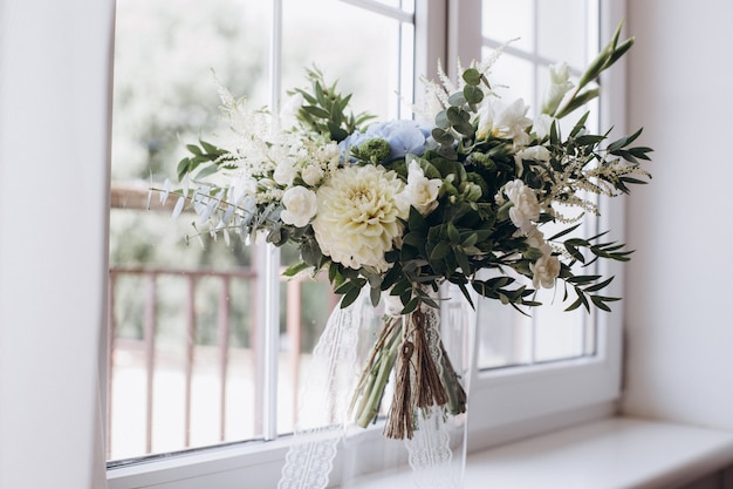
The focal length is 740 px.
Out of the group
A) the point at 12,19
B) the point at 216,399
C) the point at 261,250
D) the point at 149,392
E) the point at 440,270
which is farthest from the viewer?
the point at 216,399

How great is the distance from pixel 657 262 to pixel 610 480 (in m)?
0.69

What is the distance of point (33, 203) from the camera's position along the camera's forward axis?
0.70m

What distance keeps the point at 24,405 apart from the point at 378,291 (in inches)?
15.3

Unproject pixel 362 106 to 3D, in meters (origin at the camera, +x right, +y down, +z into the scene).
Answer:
(-0.02, -0.78, 4.18)

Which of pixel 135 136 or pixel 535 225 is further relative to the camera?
pixel 135 136

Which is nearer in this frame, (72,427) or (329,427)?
(72,427)

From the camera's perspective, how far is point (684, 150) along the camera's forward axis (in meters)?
1.76

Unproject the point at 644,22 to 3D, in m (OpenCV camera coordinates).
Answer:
(0.70, -0.56, 1.87)

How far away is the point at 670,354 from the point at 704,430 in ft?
0.62

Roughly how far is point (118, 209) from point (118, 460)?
0.49 metres

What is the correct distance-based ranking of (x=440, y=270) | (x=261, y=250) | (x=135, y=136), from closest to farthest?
(x=440, y=270) → (x=261, y=250) → (x=135, y=136)

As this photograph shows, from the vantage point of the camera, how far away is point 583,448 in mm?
1567

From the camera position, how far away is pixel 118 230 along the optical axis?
138cm

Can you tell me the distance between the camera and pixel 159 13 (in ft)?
16.0

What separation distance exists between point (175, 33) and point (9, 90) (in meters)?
4.59

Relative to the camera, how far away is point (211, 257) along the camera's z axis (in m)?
4.74

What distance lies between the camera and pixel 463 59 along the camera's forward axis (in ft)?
4.68

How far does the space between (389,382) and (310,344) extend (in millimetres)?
3213

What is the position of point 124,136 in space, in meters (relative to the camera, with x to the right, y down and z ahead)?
(-1.12, -0.50, 3.44)

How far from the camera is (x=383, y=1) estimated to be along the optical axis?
138 cm

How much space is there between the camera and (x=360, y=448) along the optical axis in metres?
0.95

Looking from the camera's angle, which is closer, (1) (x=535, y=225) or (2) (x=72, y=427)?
(2) (x=72, y=427)
